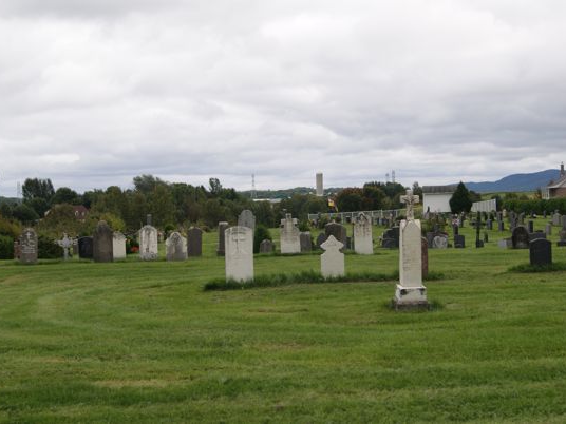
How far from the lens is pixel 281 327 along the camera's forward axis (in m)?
11.4

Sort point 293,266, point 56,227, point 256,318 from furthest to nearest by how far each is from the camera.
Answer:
point 56,227 > point 293,266 > point 256,318

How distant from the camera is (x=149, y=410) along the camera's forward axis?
706cm

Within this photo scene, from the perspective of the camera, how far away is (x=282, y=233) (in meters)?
28.8

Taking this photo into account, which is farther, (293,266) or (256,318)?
(293,266)

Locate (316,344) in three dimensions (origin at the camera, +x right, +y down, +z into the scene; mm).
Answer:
(468, 1866, 10083)

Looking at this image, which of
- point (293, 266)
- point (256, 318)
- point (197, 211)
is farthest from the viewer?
point (197, 211)

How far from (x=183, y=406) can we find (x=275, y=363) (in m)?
1.96

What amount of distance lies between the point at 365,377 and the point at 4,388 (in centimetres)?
402

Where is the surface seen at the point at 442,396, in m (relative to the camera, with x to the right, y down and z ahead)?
(1.61, 1.85, 7.19)

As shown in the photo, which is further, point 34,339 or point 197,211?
point 197,211

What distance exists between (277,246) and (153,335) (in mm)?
24174

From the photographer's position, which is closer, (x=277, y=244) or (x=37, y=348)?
(x=37, y=348)

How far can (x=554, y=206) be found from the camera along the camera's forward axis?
202 ft

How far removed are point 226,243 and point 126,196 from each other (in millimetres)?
47202

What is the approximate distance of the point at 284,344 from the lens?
10.2 m

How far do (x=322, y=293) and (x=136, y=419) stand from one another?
352 inches

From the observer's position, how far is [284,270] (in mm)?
21219

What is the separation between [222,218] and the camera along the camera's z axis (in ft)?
227

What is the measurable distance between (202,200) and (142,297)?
188 feet

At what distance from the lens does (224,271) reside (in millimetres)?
21701

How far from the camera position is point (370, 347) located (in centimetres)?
958

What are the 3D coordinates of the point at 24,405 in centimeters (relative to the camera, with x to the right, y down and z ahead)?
(-264, 198, 735)
